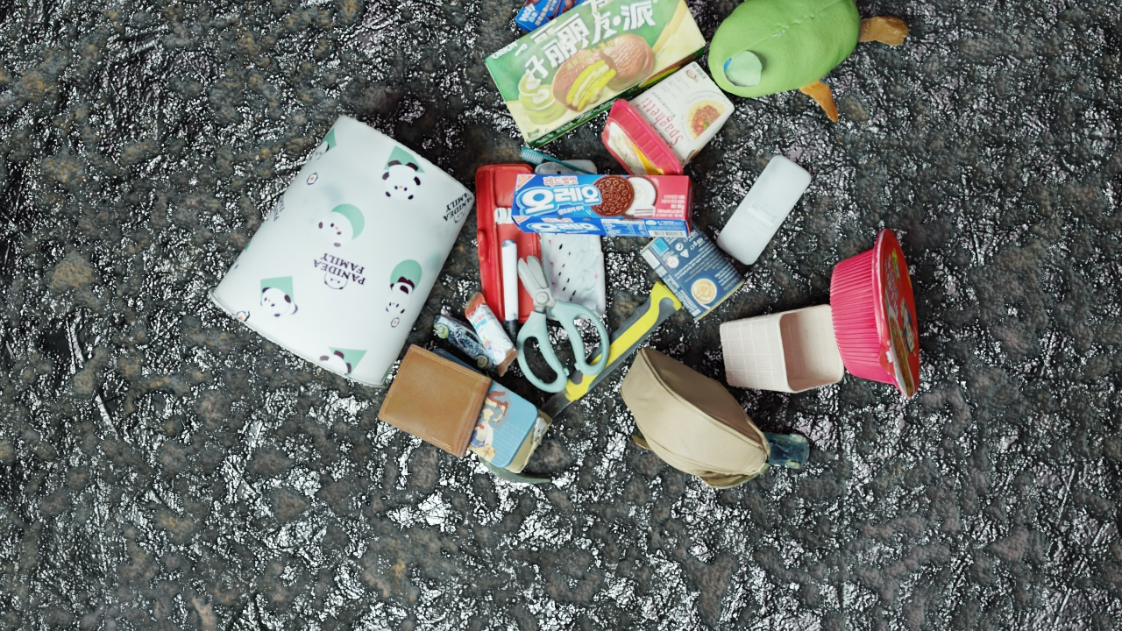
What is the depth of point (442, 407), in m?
0.94
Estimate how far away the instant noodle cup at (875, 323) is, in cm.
91.7
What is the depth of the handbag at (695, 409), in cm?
91.9
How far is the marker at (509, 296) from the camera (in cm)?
98.4
